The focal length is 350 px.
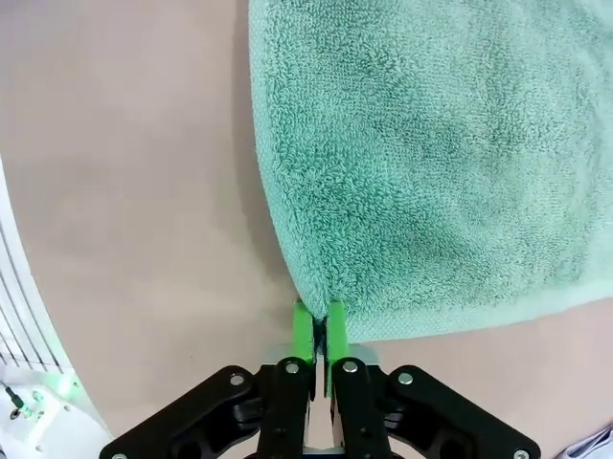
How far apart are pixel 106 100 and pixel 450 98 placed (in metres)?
0.139

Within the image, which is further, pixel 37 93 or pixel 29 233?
pixel 29 233

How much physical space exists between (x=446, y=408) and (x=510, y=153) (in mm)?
113

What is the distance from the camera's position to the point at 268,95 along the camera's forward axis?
11.9 centimetres

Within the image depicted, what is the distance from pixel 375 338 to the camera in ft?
0.496

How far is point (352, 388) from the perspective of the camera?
3.72 inches

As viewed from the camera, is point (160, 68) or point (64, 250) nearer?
point (160, 68)

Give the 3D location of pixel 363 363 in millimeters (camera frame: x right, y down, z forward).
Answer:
(18, 41, 105)

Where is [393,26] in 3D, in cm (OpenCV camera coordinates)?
(3.2, -8.0, 11.2)

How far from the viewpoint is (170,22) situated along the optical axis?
0.107 metres

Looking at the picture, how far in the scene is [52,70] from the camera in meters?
0.107

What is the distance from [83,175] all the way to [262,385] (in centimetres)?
11.3

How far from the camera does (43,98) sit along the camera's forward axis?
4.36 inches

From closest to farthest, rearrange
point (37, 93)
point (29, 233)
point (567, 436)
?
point (37, 93) → point (29, 233) → point (567, 436)

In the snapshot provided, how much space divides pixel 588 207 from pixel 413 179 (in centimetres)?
11.7

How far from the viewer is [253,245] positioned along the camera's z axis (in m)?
0.145

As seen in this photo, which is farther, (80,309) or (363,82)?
(80,309)

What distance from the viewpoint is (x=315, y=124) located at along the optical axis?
125mm

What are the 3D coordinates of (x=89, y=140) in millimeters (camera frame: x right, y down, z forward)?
(-91, -40, 121)

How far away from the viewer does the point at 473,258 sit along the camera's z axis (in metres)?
0.143

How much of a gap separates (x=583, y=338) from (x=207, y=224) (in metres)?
0.269

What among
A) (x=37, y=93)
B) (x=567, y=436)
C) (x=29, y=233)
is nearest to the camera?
(x=37, y=93)

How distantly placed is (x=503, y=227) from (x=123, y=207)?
0.566 feet
